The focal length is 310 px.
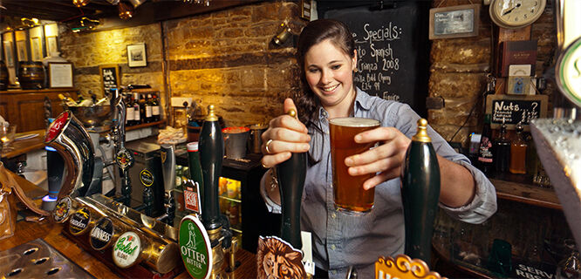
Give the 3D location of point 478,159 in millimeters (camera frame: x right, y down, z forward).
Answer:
(1437, 157, 2395)

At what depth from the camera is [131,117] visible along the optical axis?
409cm

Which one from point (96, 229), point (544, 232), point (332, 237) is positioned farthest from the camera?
point (544, 232)

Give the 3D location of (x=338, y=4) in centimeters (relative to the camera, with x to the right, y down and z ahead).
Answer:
(53, -151, 351)

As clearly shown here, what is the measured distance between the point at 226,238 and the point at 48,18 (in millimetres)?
5907

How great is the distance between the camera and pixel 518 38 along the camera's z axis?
7.66 feet

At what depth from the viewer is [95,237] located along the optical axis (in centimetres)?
108

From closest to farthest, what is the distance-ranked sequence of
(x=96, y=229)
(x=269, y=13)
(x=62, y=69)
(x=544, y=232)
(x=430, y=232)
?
(x=430, y=232), (x=96, y=229), (x=544, y=232), (x=269, y=13), (x=62, y=69)

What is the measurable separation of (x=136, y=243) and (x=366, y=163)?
0.77 metres

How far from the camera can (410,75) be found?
10.3 ft

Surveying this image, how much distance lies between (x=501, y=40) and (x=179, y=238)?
8.63 feet

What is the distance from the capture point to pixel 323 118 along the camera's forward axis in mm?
1564

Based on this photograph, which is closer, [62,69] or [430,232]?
[430,232]

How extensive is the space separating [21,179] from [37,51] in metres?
6.88

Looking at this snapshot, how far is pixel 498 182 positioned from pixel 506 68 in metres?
0.87

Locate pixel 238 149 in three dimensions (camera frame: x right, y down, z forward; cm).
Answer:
(-46, 9, 278)

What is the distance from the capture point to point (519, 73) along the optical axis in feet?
7.64

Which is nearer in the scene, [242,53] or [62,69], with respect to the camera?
[242,53]

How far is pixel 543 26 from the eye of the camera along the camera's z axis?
2295 millimetres

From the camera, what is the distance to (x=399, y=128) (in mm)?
1394

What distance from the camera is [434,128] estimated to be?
278 centimetres

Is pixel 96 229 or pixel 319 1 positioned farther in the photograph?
pixel 319 1

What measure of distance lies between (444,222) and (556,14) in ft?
8.97
